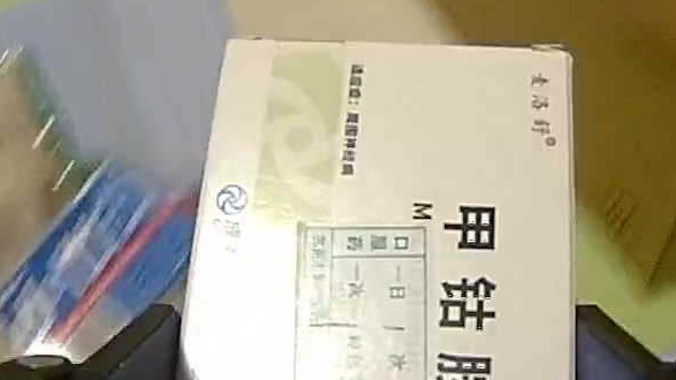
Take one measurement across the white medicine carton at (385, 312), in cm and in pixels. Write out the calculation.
Physical span ≈ 6.2 cm
Edges: (186, 307), (572, 317)
Apparent span = √((572 - 186)² + (317 - 307)²) = 386 px
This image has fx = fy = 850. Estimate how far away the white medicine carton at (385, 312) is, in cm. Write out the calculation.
Depth = focal length × physical span / apparent span = 850 × 6.2 / 386 = 13.7 cm
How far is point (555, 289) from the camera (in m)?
0.129
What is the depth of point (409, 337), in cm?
12.7
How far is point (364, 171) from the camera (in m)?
0.140
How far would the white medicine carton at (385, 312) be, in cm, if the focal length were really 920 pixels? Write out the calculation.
Depth = focal length × physical span / apparent span = 920 × 6.2 / 386 = 14.8 cm
